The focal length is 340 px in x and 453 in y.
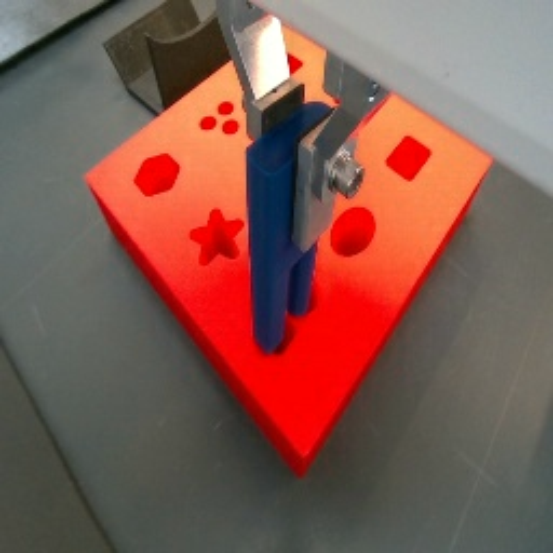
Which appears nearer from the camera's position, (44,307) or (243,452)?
(243,452)

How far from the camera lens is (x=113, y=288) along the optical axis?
279 mm

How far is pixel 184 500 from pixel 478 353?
219 mm

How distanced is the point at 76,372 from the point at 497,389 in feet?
0.997

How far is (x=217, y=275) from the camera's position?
22.2 centimetres

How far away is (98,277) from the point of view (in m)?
0.284

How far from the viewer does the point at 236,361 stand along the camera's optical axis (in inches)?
7.75

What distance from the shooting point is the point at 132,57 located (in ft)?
1.267

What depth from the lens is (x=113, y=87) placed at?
0.396 metres

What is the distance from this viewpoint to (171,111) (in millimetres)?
294

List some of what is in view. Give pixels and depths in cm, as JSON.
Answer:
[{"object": "board", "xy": [422, 271], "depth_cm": 22.0}]

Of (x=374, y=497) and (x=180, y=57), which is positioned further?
(x=180, y=57)

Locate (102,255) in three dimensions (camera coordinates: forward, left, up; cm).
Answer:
(29.3, 14.6, 1.5)

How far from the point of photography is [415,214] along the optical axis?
238mm

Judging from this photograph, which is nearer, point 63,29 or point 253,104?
point 253,104

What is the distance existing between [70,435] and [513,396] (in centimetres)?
30.7

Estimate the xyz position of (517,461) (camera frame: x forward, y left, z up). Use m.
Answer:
(0.216, -0.160, -0.088)

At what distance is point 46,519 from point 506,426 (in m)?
0.289
